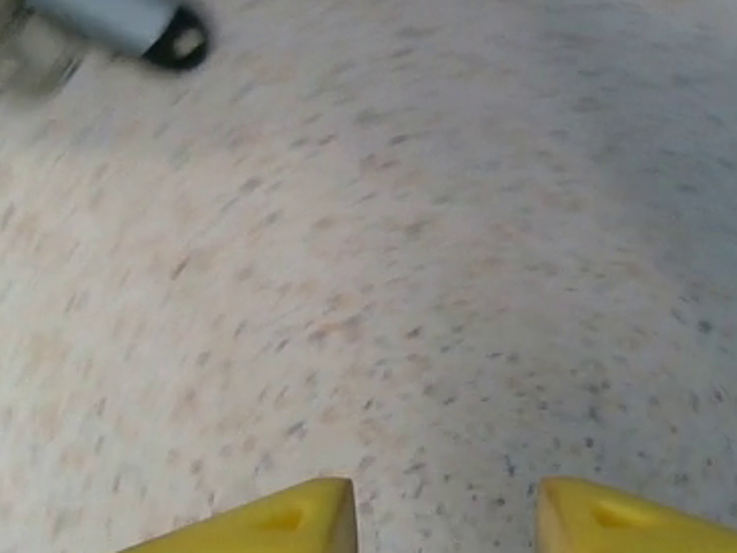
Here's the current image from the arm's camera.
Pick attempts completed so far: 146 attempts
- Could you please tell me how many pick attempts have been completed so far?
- So far, 146 pick attempts have been completed.
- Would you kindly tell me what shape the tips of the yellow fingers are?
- Tapered, like blunt wedges
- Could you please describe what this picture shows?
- A pair of yellow gripper fingers points over a pale speckled surface, with a blurry grey-blue object with a black end at the top left.
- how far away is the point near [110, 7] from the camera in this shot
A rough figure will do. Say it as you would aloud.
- one hundred ninety-nine millimetres
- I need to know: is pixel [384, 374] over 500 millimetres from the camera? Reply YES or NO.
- NO
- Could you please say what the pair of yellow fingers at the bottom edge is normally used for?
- They are normally used for gripping and picking up objects.
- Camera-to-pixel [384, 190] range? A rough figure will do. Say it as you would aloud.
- two hundred six millimetres
